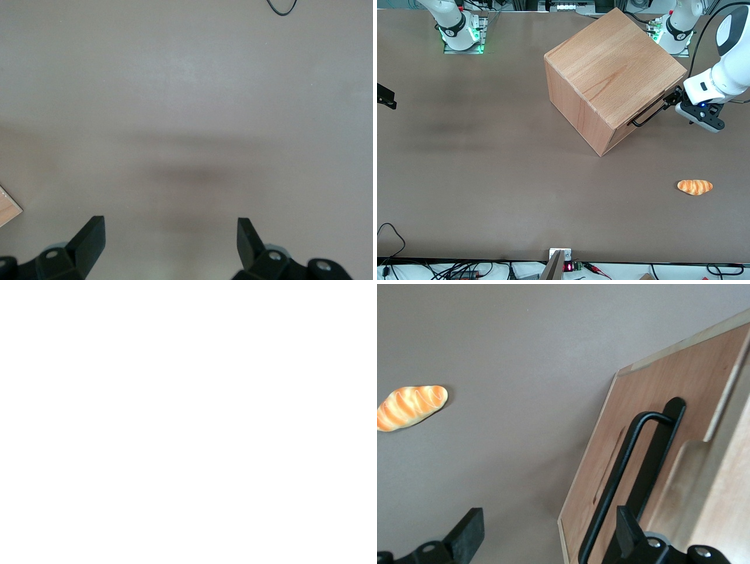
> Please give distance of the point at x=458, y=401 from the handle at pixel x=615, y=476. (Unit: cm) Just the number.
34.4
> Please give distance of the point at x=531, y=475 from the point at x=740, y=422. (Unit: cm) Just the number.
36.1
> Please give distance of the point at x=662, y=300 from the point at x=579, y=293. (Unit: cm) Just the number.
16.0
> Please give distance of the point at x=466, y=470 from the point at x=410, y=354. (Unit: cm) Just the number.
23.1
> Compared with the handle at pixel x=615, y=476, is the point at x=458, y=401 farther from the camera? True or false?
True.
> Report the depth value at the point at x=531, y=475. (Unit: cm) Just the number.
43.9
